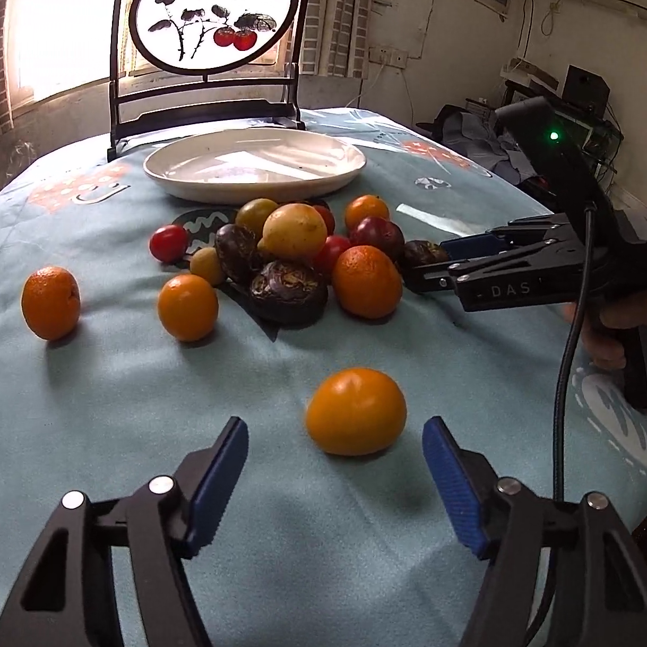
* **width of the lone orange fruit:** 0.04 m
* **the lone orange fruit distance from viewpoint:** 0.12 m
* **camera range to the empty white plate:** 0.34 m
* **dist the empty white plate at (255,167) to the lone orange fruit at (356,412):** 0.34 m
